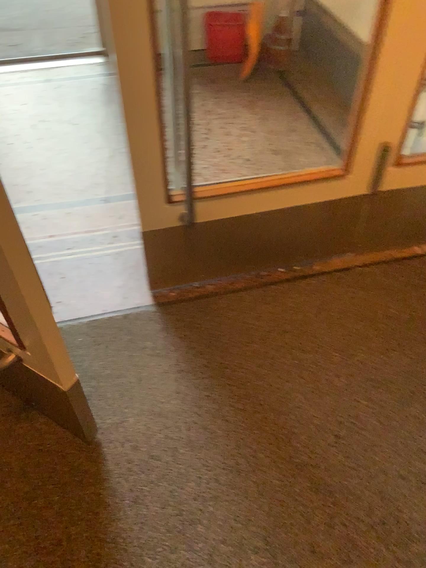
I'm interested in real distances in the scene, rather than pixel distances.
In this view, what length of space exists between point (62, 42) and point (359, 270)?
3109mm

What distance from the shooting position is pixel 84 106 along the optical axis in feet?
9.61

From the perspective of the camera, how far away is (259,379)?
1.55m

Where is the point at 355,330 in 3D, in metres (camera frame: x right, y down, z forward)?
(0.51, 0.19, 1.69)

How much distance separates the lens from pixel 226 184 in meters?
1.60

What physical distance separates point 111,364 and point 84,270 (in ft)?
1.58

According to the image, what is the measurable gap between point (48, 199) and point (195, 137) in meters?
0.89

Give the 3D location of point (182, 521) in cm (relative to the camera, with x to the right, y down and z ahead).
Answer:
(-8, 65, 125)

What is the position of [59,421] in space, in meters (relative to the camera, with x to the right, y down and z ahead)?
(-0.44, 0.41, 1.36)

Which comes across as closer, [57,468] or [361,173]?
[57,468]

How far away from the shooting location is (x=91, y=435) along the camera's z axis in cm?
138

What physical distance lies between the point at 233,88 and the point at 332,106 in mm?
680

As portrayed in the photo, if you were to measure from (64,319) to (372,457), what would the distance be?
1.13 metres

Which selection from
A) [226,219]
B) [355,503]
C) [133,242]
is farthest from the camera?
[133,242]

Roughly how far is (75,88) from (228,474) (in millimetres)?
2697

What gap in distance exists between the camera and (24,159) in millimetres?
2492

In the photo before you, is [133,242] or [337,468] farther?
[133,242]

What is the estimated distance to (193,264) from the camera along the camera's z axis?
181 cm

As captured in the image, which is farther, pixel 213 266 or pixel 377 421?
pixel 213 266

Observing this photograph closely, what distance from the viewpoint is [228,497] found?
4.25 feet

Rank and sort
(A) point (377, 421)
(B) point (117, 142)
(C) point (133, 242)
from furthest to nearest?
(B) point (117, 142) > (C) point (133, 242) > (A) point (377, 421)

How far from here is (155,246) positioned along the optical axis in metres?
1.68

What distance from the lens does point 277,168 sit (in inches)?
96.1
